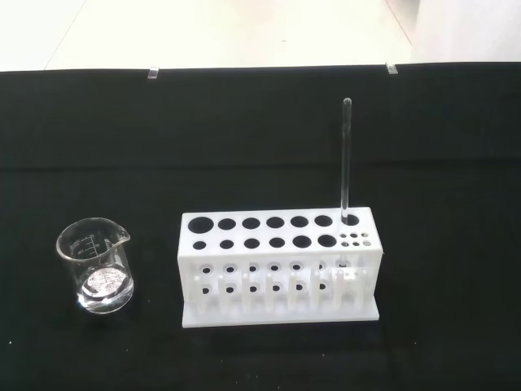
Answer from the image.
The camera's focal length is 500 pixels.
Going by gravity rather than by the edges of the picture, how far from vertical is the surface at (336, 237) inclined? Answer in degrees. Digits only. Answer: 86
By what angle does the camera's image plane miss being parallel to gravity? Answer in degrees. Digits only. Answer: 41
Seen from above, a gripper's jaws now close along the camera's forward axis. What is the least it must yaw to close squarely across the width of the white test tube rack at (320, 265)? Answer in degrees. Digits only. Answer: 2
